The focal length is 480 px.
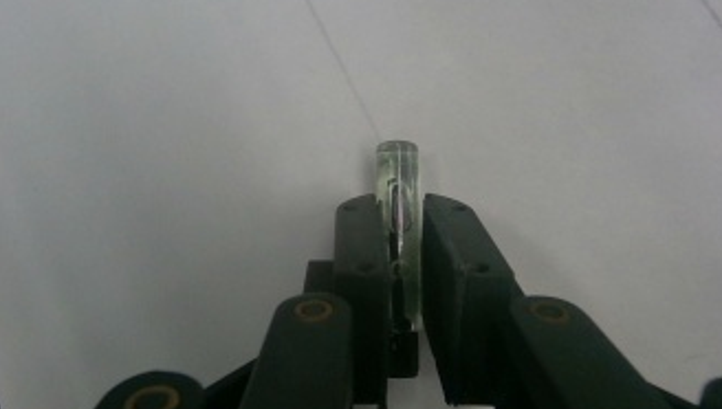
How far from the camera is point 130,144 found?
0.123 m

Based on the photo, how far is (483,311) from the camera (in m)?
0.074

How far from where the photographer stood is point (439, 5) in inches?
5.05

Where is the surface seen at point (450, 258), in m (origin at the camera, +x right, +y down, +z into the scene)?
(0.015, 0.009, 0.079)

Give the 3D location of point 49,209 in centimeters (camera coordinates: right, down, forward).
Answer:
(-7.9, 0.1, 12.0)

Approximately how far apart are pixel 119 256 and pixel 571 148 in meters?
0.115

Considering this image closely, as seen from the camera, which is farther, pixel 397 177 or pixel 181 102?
pixel 181 102

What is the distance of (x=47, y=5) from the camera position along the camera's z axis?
13.2cm

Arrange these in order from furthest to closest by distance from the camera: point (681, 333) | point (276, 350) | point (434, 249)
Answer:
point (681, 333) > point (434, 249) > point (276, 350)

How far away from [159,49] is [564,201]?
11.2cm

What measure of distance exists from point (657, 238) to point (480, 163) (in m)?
0.045

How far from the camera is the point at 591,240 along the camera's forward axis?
0.374ft

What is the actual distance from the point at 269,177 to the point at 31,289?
2.56 inches

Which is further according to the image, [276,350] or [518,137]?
[518,137]

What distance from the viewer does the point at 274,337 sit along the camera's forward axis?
0.065 meters

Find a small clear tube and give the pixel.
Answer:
(397, 183)

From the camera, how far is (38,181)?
0.399 ft

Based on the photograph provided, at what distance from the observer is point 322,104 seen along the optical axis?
0.124 m
